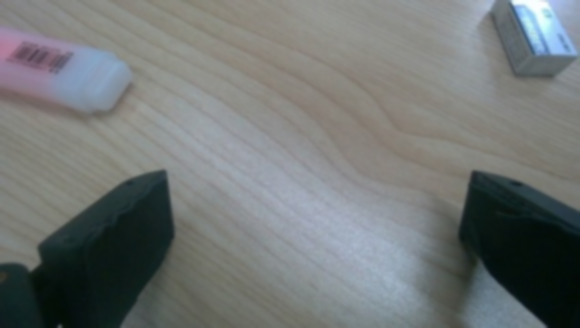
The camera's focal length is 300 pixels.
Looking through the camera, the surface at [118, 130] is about 11.5 cm away.
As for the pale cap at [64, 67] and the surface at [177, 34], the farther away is the surface at [177, 34].
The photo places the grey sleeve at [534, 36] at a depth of 12.2 cm.
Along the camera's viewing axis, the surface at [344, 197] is 10.3 cm out.
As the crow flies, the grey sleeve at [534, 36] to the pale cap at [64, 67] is 18.6 cm.
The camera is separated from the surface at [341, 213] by 10.0 cm.
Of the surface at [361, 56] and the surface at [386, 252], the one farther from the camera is the surface at [361, 56].
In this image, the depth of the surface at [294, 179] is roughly 10.6 cm.
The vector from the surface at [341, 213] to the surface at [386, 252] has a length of 1.9 cm.
